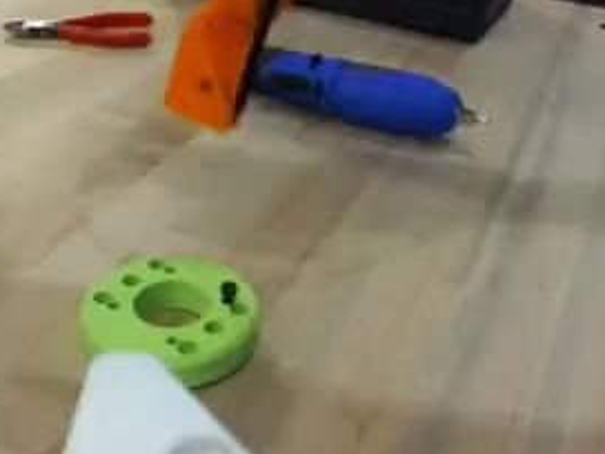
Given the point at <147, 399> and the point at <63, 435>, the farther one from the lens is the point at <63, 435>.
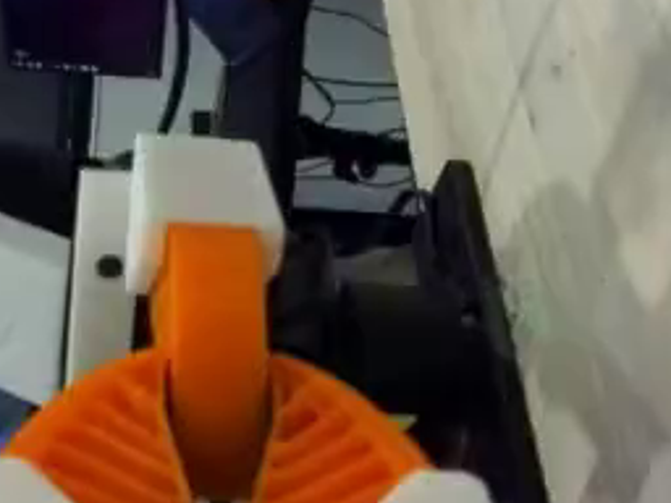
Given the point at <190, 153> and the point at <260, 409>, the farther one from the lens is the point at <190, 153>.
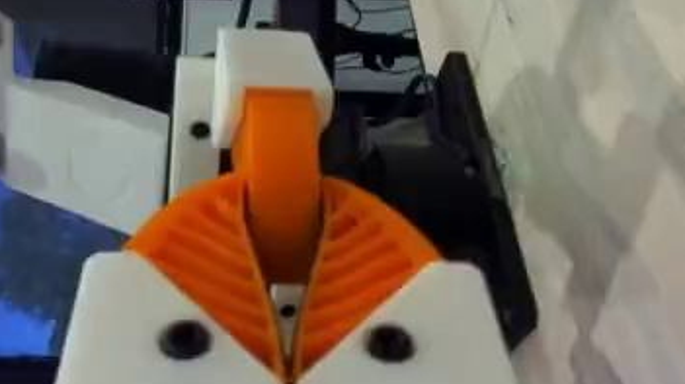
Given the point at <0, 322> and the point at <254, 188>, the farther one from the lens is the point at <0, 322>.
